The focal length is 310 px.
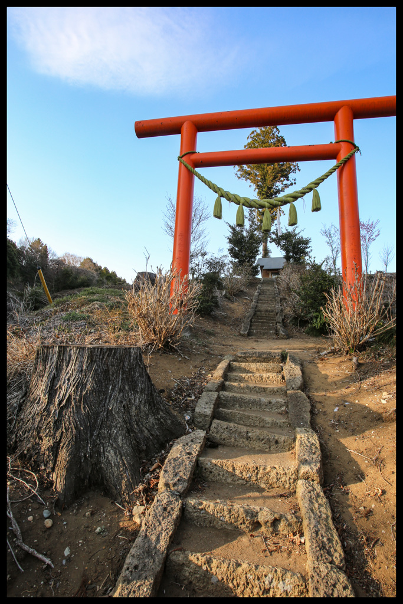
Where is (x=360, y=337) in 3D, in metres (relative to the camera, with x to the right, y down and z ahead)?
(2.36, 0.52, 4.61)

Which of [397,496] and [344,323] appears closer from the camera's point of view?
[397,496]

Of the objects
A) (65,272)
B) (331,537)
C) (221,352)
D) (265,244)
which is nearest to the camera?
(331,537)

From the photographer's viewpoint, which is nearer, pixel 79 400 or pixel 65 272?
pixel 79 400

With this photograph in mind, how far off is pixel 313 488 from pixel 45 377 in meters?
2.35

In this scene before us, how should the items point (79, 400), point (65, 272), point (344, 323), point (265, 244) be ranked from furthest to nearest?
point (265, 244)
point (65, 272)
point (344, 323)
point (79, 400)

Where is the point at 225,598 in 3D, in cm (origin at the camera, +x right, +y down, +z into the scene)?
(14, 172, 180)

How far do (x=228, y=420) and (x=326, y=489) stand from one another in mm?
1195

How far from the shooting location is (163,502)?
2283 mm

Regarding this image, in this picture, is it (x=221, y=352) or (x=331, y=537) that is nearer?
(x=331, y=537)

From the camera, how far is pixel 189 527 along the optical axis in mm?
2285

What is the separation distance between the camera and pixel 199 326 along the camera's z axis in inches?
314

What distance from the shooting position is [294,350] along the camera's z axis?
5824 mm

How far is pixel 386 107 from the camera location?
625 centimetres

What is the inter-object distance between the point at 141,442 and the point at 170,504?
614mm

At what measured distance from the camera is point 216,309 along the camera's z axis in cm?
1072

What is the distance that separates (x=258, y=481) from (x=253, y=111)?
6755 mm

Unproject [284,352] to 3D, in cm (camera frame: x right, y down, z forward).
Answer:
(131, 79, 489)

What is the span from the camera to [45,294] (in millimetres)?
9117

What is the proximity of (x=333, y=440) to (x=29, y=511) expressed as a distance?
2.65 metres

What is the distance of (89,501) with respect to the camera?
2379 millimetres

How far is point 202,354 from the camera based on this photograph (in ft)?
17.3

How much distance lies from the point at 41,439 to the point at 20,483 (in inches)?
12.7
